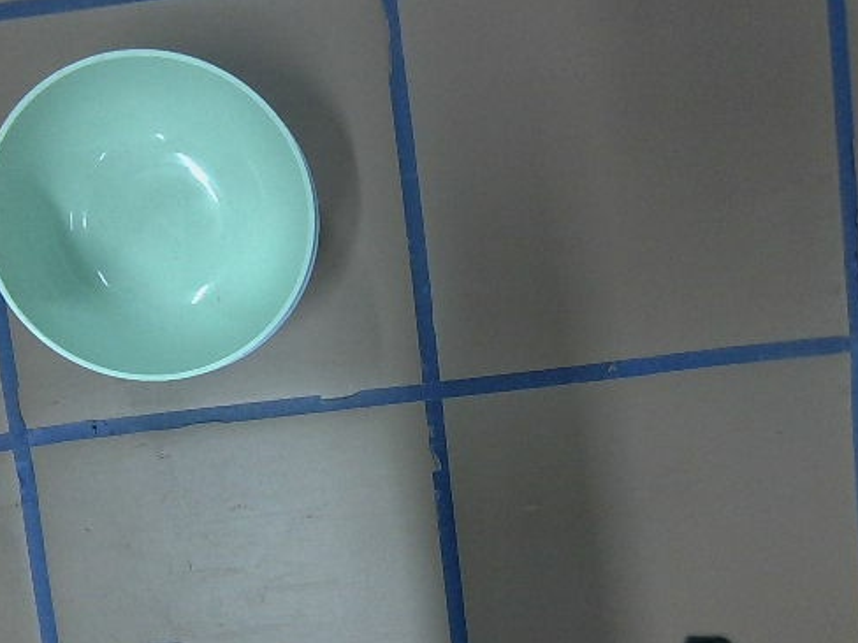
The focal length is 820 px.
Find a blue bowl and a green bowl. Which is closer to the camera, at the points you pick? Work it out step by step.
Blue bowl: pixel (303, 266), depth: about 38.7 cm
Green bowl: pixel (141, 213), depth: about 44.5 cm
Comparison: 38.7 < 44.5
Answer: blue bowl
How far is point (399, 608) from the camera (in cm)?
47.7
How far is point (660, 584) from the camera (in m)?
0.471
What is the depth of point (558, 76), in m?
0.449
